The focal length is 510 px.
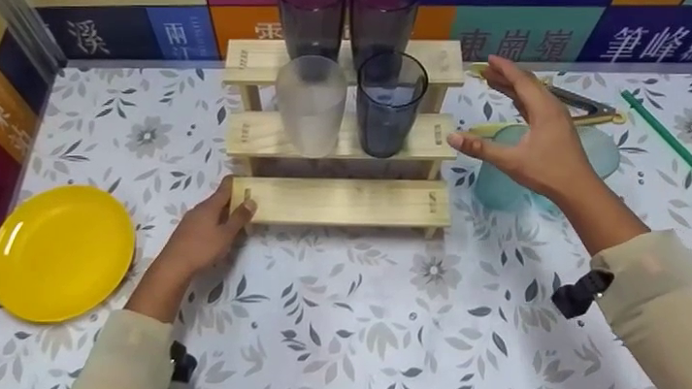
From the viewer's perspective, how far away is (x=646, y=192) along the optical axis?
2.597 feet

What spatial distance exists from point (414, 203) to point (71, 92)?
1.987 ft

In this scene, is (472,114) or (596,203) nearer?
(596,203)

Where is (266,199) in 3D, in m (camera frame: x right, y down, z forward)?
(-0.109, 0.007, 0.692)

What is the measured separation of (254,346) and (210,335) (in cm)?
6.2

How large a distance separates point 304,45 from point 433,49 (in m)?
0.17

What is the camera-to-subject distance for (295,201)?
69.2 centimetres

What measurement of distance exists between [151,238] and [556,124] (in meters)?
0.54

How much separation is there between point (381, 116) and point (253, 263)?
26.8 cm

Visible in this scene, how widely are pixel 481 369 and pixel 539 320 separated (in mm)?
105

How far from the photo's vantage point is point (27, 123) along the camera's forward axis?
2.766 feet

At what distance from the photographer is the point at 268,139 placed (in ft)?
2.18

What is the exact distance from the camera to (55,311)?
2.112ft

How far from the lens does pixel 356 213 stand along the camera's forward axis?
0.69 metres

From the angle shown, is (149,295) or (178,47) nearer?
(149,295)

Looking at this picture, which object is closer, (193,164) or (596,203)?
(596,203)

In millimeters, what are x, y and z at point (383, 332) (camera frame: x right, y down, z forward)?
(48, 181, 672)

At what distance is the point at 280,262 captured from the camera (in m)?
0.71

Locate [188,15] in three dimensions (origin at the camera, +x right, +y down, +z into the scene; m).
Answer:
(-0.260, -0.293, 0.832)

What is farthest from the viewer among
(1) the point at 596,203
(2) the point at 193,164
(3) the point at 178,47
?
(3) the point at 178,47

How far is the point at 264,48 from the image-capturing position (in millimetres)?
657

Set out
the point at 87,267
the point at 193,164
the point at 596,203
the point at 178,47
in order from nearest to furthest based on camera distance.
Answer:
1. the point at 596,203
2. the point at 87,267
3. the point at 193,164
4. the point at 178,47

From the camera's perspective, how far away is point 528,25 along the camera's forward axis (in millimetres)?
874
